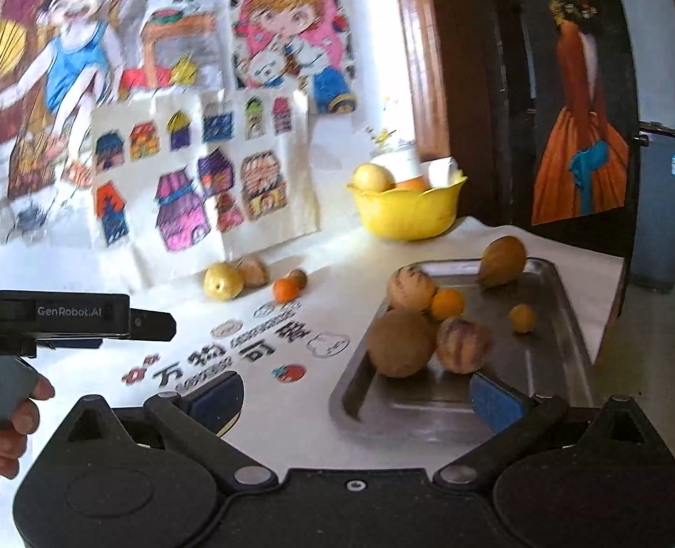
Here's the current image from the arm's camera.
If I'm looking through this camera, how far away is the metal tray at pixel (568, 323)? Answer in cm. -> 27.0 cm
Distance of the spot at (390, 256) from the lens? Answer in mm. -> 537 mm
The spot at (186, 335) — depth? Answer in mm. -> 399 mm
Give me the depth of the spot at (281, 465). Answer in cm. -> 21.5 cm
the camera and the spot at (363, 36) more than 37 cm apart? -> yes
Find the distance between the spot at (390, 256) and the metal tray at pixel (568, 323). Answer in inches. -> 12.0 in
